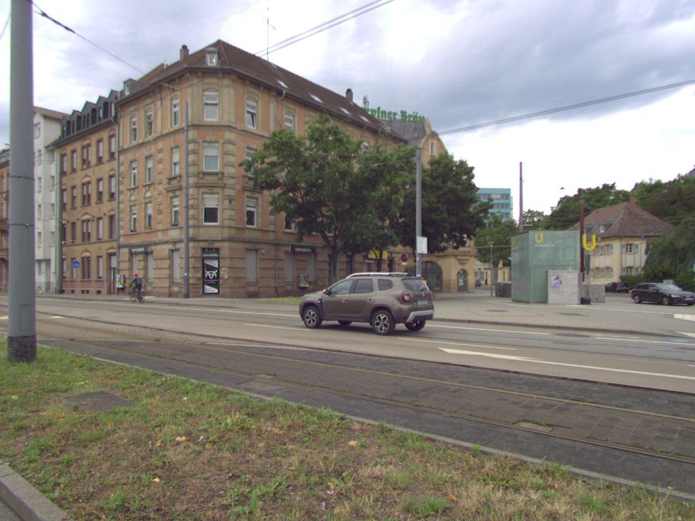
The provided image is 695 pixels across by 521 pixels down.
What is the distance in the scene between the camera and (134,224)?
127 feet

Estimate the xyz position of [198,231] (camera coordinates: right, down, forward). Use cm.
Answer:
(-1021, -195, 3291)

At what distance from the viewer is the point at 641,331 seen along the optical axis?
14.6 meters

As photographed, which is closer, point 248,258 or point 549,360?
point 549,360

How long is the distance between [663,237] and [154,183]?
59230mm

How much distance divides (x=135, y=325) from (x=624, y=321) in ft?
54.8

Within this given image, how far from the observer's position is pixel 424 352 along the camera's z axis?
990 cm

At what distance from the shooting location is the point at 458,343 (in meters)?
11.8

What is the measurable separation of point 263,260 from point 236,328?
20864mm

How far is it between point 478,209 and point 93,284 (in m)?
34.2

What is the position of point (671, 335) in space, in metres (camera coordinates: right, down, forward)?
(9.07, 2.06, 14.17)

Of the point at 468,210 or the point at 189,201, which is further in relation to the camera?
the point at 468,210

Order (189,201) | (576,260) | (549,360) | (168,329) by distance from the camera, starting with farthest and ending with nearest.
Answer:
(189,201) > (576,260) > (168,329) > (549,360)

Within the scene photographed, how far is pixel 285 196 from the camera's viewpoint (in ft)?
101

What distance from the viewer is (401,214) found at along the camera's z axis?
128ft

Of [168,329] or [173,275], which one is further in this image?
[173,275]

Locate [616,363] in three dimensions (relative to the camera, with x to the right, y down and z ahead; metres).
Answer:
(4.78, 1.79, 8.91)

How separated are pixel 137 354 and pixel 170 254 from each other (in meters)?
26.5

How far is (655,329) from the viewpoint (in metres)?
15.1

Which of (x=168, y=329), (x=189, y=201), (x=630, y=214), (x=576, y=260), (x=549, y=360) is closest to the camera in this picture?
(x=549, y=360)

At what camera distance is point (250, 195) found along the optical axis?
34885 millimetres

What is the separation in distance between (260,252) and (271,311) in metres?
12.5

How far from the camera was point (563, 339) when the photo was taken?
12.7 metres
